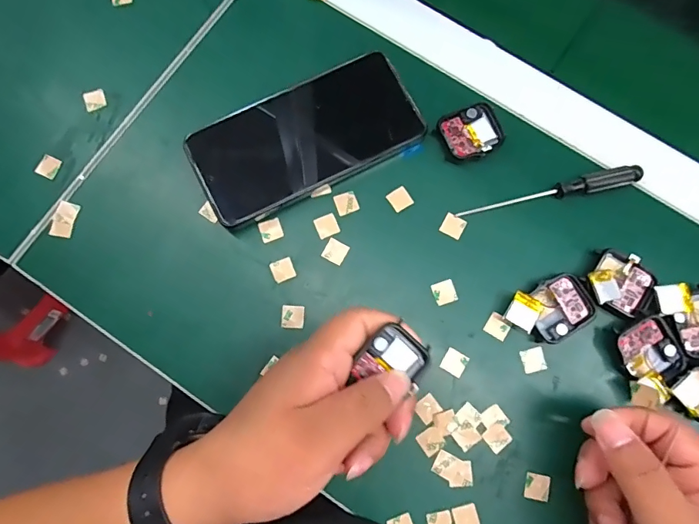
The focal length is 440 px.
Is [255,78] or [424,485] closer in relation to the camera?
[424,485]

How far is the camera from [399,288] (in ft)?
1.014

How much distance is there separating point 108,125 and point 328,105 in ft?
0.546

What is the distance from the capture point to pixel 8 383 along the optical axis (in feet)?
3.122

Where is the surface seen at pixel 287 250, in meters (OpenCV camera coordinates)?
(-0.044, -0.009, 0.313)

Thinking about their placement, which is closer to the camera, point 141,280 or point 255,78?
point 141,280

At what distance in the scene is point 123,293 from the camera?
1.008ft

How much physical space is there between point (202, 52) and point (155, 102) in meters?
0.054

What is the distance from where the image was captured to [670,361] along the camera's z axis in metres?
0.291

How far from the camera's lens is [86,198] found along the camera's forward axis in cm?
32.1

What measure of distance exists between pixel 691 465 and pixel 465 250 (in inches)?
6.78

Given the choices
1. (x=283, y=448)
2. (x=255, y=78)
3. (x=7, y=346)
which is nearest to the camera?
(x=283, y=448)

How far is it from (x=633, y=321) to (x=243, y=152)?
290 mm

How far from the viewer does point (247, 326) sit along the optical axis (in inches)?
11.97

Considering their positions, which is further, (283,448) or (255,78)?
(255,78)

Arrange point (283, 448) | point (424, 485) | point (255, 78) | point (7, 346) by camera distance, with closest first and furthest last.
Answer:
point (283, 448), point (424, 485), point (255, 78), point (7, 346)

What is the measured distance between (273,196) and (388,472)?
0.202 meters

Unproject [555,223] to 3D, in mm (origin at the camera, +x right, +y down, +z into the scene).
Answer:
(146, -28, 310)

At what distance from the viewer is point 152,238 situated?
31.1 centimetres

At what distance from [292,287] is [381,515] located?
159mm

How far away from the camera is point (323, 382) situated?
0.226m

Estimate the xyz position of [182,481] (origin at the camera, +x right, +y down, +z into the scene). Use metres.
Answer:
(-0.084, 0.110, 0.220)

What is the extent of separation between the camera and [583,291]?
0.973 ft
